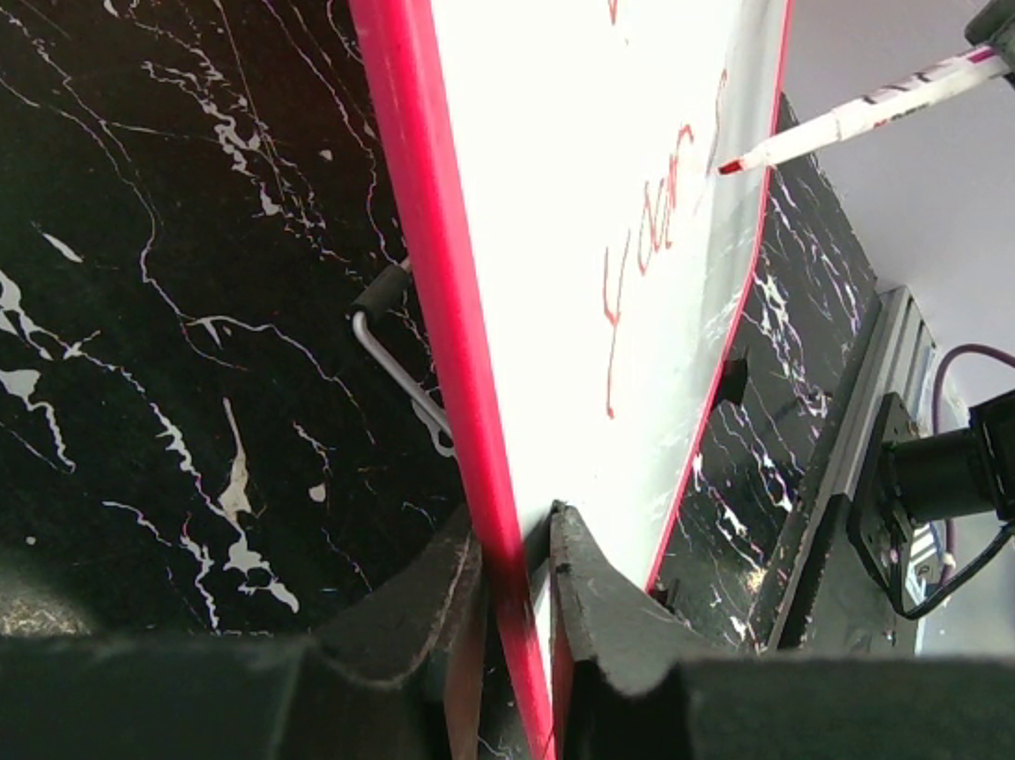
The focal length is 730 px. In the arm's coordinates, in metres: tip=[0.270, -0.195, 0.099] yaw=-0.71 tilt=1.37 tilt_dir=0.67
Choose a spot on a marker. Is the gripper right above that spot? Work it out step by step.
Marker: at (963, 71)
Going straight down, the gripper lands at: (302, 591)
Gap right in the picture ≈ 0.089 m
Gap up in the picture ≈ 0.132 m
Picture right, in the arm's axes = (cos(yaw), sin(yaw)) = (cos(-0.71), sin(-0.71)) = (0.758, -0.652)
Picture up, in the arm's axes = (-sin(yaw), cos(yaw)) = (0.652, 0.758)
Move = gap right × picture right + gap up × picture up = 0.089 × (0.758, -0.652) + 0.132 × (0.652, 0.758) = (0.154, 0.042) m
Goal = tip + move = (0.270, -0.195) + (0.154, 0.042) = (0.424, -0.153) m
Length of the move = √(0.154² + 0.042²) = 0.160 m
Lined up (within 0.02 m)? 0.160 ≥ 0.02, so no
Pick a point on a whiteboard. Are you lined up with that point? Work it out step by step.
Whiteboard: at (560, 116)
Going straight down, the gripper lands at: (302, 591)
Gap right in the picture ≈ -0.039 m (measured parallel to the ground, though from here the point appears right of the landing spot)
Gap up in the picture ≈ 0.043 m
Picture right, in the arm's axes = (cos(yaw), sin(yaw)) = (cos(-0.71), sin(-0.71)) = (0.758, -0.652)
Picture up, in the arm's axes = (-sin(yaw), cos(yaw)) = (0.652, 0.758)
Move = gap right × picture right + gap up × picture up = -0.039 × (0.758, -0.652) + 0.043 × (0.652, 0.758) = (-0.002, 0.058) m
Goal = tip + move = (0.270, -0.195) + (-0.002, 0.058) = (0.268, -0.137) m
Length of the move = √((-0.002)² + 0.058²) = 0.058 m
Lined up (within 0.02 m)? 0.058 ≥ 0.02, so no
